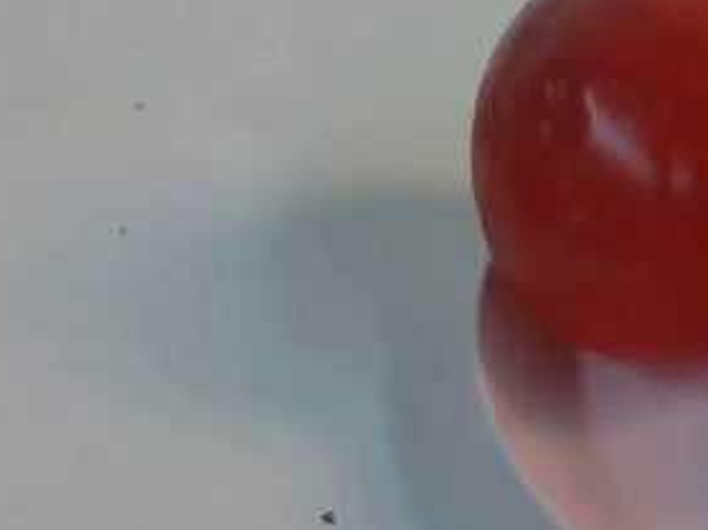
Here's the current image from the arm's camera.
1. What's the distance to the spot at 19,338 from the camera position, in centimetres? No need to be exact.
Depth: 33 cm.
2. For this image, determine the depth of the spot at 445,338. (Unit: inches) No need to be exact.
The camera is 12 in from the spot at 445,338.
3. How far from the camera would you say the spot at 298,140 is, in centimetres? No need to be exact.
Roughly 38 cm.
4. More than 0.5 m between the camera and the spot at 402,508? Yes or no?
No
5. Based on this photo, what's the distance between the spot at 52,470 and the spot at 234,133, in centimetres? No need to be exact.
About 11 cm.
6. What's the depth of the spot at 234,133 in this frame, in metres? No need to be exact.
I'd estimate 0.38 m.
